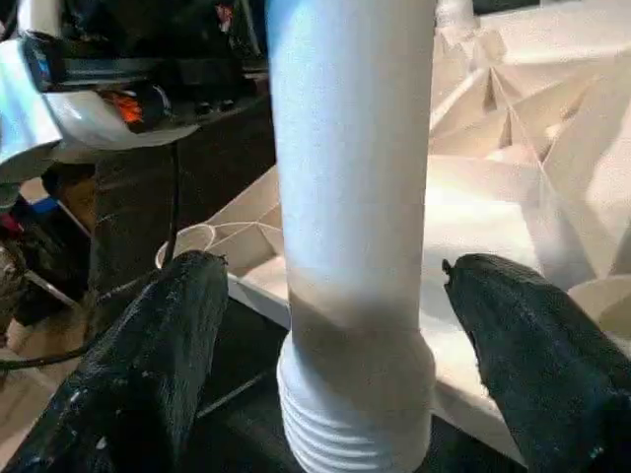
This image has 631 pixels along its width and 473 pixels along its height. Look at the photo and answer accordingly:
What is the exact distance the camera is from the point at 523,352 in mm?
76

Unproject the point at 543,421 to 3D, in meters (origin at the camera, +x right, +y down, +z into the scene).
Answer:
(0.042, 0.033, 0.070)

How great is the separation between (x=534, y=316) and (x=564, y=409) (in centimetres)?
1.6

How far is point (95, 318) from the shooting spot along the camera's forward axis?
357 mm

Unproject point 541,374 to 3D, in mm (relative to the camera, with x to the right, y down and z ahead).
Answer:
(42, 25, 71)

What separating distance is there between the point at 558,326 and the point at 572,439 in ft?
0.061

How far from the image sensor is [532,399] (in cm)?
7.3

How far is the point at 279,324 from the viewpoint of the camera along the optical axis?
28.4 centimetres

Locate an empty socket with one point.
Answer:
(192, 242)

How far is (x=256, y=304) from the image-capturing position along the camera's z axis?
0.296 meters

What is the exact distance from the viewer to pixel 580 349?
0.212 feet

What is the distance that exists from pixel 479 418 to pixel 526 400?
0.119m

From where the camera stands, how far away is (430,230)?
0.990 ft

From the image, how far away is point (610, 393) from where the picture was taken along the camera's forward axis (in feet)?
0.186
